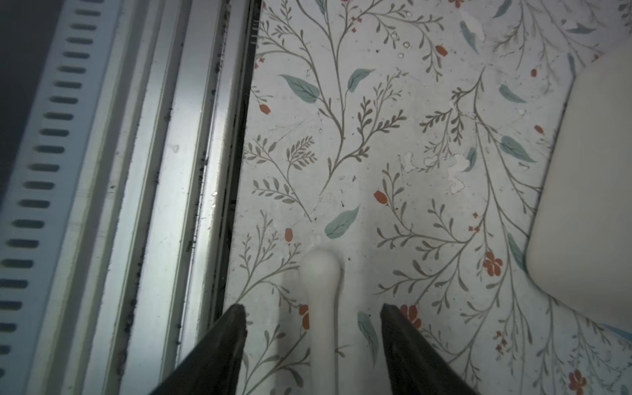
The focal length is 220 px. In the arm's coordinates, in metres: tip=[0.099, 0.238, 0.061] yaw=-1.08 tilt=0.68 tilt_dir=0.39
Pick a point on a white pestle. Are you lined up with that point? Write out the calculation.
White pestle: pixel (319, 264)
Spot straight below the gripper: (306, 299)
Error right in the picture ≈ 0.006 m
Error up in the picture ≈ 0.018 m
Picture right, in the arm's axes = (cos(yaw), sin(yaw)) = (cos(-1.08), sin(-1.08)) = (0.471, -0.882)
Picture up, in the arm's axes = (-sin(yaw), cos(yaw)) = (0.882, 0.471)
Move = error right × picture right + error up × picture up = 0.006 × (0.471, -0.882) + 0.018 × (0.882, 0.471) = (0.019, 0.003) m
Target = tip + move = (0.099, 0.238) + (0.019, 0.003) = (0.118, 0.241) m
Distance to move = √(0.019² + 0.003²) = 0.019 m
Lined up (within 0.02 m)? 0.019 < 0.02, so yes
